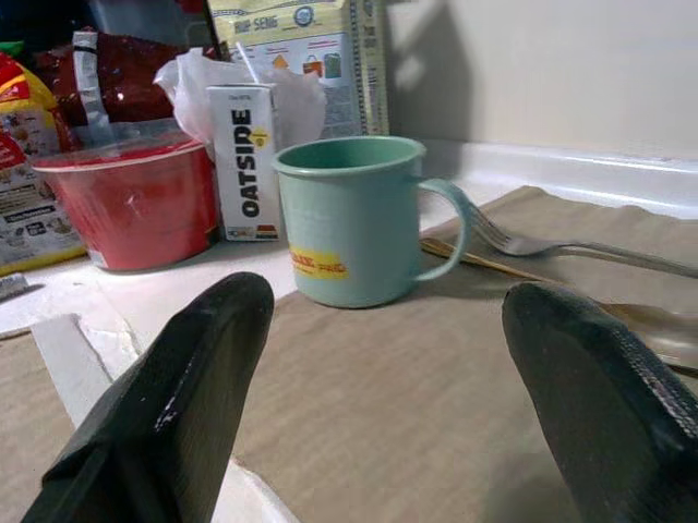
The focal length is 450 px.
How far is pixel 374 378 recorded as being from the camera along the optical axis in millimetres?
192

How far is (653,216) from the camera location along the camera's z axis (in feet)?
1.042

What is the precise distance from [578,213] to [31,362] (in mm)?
367

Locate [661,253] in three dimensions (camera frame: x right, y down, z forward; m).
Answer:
(0.189, -0.005, 0.269)

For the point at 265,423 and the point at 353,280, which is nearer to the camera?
the point at 265,423

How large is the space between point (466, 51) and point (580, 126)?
0.433 feet

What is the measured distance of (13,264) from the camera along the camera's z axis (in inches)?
13.29

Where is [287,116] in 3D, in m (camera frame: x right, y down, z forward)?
(-0.050, -0.112, 0.343)

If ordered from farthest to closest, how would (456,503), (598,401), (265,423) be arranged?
(265,423), (456,503), (598,401)

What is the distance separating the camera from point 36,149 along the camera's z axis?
324mm

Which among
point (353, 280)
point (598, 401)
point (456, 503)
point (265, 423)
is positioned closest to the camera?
point (598, 401)

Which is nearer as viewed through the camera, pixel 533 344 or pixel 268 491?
pixel 533 344

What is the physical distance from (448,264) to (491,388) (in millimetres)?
70

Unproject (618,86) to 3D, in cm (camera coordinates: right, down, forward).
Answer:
(20.2, -13.2, 33.3)

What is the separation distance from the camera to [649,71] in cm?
31.5

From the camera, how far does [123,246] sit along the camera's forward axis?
311 millimetres

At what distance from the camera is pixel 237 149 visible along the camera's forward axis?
1.038 ft

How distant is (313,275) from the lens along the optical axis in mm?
245

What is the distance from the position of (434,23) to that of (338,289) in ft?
1.082

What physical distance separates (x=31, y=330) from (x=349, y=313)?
0.186m

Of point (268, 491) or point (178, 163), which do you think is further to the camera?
point (178, 163)

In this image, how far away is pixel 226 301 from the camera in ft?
0.272

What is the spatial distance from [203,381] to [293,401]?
12.4 centimetres
